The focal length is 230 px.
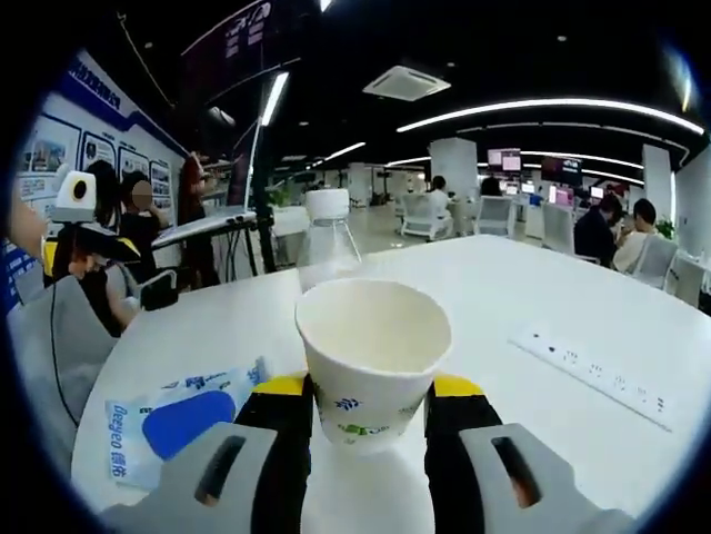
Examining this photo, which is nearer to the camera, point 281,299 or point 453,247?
point 281,299

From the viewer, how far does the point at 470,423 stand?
0.210ft

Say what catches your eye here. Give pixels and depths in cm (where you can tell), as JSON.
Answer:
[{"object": "white desk", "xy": [533, 288], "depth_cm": 37.8}, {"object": "white paper cup", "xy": [372, 356]}, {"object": "white power strip", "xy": [594, 373]}, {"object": "clear plastic bottle", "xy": [326, 239]}]

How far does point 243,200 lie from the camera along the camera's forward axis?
48.0 cm

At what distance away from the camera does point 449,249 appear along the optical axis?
66.5 cm

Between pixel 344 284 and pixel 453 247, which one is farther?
pixel 453 247

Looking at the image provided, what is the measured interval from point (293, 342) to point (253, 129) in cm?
51.7

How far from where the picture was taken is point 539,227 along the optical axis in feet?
12.870

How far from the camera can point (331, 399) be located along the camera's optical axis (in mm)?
81

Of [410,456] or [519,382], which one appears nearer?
[410,456]

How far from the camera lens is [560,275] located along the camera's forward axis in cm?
42.7

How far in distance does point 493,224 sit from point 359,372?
2850 mm

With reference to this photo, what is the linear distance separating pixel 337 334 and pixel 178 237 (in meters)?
0.491

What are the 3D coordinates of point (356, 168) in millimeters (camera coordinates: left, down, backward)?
(223, -2351, -5004)

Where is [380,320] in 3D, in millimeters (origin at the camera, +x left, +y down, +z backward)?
(-7, 24, -114)

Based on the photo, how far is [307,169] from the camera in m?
5.000

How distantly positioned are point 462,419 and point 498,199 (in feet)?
9.241

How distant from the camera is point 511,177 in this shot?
2739mm
